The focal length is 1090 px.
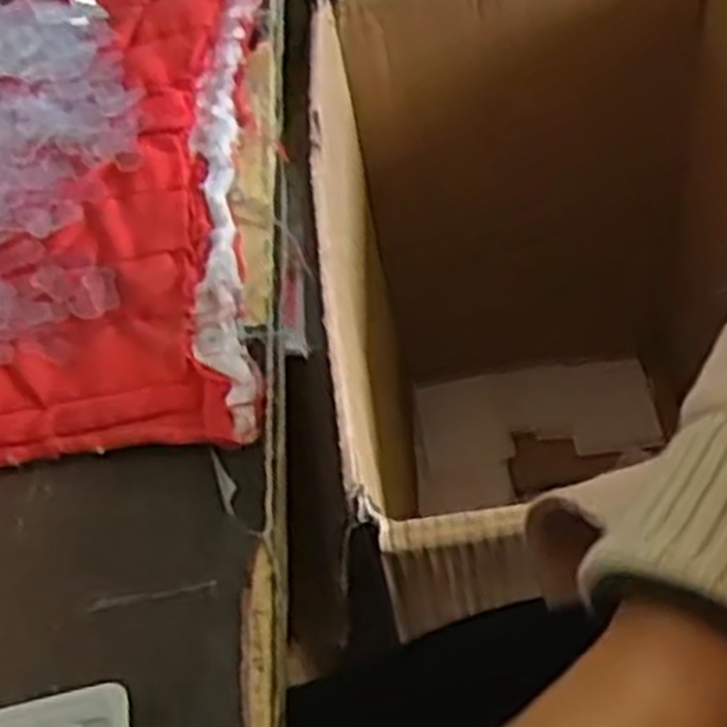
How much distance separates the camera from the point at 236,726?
258 mm

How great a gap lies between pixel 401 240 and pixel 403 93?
6.85 inches

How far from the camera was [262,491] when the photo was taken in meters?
0.301

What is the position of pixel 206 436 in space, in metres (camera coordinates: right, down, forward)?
(-0.043, 0.021, 0.309)

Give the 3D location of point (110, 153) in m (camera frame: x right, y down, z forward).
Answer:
(-0.085, -0.071, 0.389)

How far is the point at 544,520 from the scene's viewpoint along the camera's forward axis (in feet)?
1.276

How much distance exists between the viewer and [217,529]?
293 millimetres

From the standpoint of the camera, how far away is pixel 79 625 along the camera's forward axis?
0.928ft

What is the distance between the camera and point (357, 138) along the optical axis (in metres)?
0.934

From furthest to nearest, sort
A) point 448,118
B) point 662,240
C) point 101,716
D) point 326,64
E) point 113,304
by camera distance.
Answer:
point 662,240, point 448,118, point 326,64, point 113,304, point 101,716

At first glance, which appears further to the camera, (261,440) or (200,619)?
(261,440)

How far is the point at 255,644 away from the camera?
0.890ft

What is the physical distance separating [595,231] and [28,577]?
898mm

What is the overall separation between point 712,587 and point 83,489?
170 millimetres

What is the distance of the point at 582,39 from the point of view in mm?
899

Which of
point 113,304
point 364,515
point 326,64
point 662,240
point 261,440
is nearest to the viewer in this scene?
point 261,440

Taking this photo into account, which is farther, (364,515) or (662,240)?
(662,240)

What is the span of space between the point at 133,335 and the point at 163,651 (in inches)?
4.01

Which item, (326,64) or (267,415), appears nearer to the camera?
(267,415)

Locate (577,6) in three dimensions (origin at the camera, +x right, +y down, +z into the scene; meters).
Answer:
(0.170, -0.282, 0.861)

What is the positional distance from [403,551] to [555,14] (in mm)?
516

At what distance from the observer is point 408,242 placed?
1069mm

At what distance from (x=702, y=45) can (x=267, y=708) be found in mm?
832
